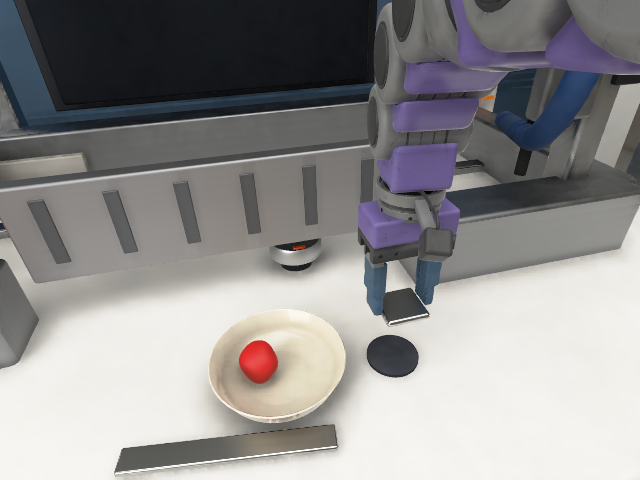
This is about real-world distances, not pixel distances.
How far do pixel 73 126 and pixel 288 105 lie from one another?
1.927ft

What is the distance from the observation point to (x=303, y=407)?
0.477m

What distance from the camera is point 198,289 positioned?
68.6 cm

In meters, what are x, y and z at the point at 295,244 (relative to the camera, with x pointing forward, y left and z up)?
(0.694, 0.042, -0.008)

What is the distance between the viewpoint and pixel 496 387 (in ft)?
1.663

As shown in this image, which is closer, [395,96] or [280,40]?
[395,96]

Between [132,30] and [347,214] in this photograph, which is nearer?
[347,214]

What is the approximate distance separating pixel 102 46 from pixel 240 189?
0.792 meters

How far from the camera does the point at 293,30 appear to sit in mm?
1147

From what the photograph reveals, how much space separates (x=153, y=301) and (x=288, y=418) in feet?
1.115

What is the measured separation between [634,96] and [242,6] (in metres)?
2.155

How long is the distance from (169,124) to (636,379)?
1120 millimetres

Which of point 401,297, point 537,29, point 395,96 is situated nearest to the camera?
point 537,29

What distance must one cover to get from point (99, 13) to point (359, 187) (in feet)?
2.897

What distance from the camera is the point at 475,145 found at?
3.499ft

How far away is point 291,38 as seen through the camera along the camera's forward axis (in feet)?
3.795

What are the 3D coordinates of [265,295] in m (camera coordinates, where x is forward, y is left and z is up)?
(0.667, 0.090, -0.092)

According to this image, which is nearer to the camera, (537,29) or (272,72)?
(537,29)

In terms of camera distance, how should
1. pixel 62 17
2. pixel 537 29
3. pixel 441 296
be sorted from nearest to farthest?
pixel 537 29, pixel 441 296, pixel 62 17

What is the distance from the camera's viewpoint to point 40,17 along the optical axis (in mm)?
996

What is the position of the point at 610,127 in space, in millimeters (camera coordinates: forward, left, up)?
(2211, -1590, 616)

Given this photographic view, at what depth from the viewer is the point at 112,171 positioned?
0.537 m

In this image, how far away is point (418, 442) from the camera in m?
0.451
